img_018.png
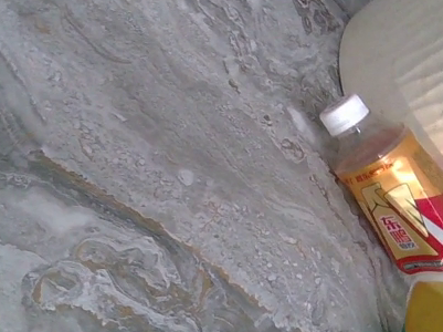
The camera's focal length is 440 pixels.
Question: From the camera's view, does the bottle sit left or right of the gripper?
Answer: right

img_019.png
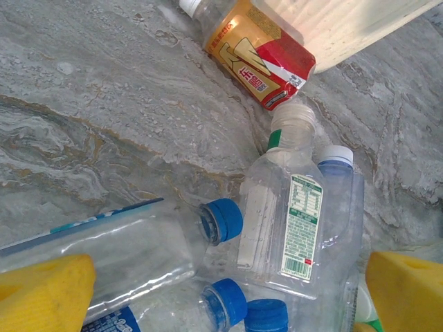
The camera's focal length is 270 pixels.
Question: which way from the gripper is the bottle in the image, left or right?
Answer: left

